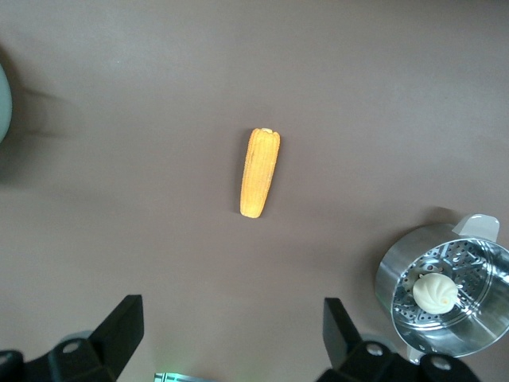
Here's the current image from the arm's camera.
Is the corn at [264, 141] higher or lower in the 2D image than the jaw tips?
higher
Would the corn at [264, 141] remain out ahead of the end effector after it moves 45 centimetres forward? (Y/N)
N
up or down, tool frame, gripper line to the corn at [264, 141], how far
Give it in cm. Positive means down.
-10.3
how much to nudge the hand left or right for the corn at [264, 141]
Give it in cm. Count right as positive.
2.7
